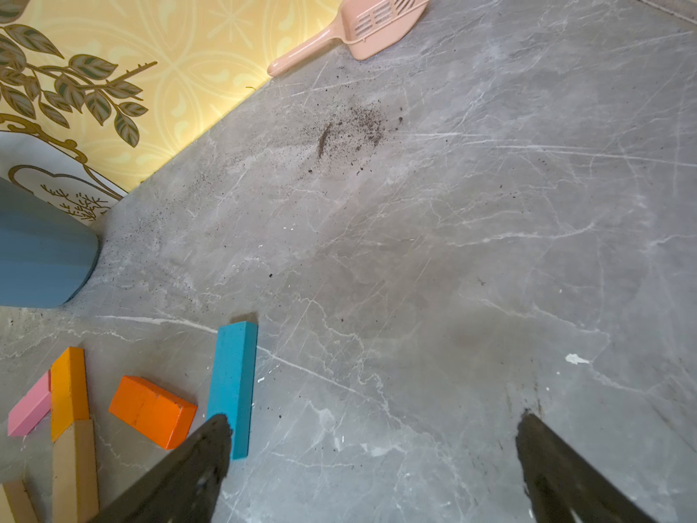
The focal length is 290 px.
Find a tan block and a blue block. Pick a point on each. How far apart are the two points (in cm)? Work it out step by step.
Tan block: pixel (74, 447), depth ≈ 25.9 cm
Blue block: pixel (234, 367), depth ≈ 22.4 cm
Offset across the image ≈ 17.5 cm
Depth offset = 25.9 − 22.4 = 3.5 cm
Distance = √(offset across the image² + depth offset²) = √(17.5² + 3.5²) = 17.8 cm
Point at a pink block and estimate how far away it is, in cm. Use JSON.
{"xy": [28, 412], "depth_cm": 30.4}
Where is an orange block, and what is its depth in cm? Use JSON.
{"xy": [161, 415], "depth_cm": 23.6}
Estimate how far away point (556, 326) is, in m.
0.17
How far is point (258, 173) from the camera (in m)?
0.33
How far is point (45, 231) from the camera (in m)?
0.33
